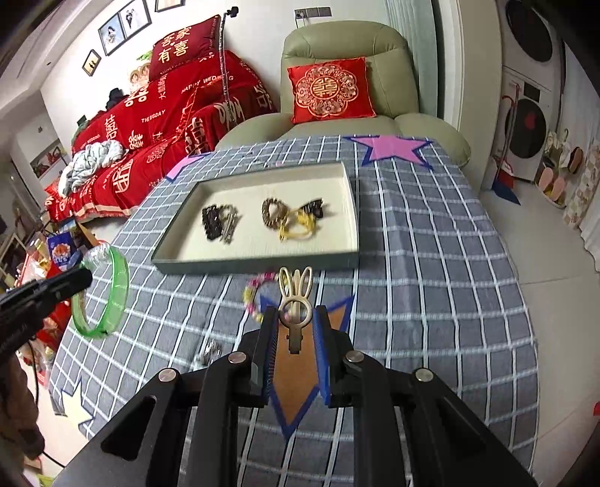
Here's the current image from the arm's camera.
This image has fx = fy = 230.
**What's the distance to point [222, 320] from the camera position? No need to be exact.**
255 millimetres

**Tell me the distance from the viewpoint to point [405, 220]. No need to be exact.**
306 millimetres

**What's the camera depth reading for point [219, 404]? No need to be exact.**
56 millimetres

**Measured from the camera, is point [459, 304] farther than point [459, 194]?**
no

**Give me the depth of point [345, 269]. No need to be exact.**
270 millimetres

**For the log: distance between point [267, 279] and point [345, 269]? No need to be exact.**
95 millimetres

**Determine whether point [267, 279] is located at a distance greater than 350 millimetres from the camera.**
no

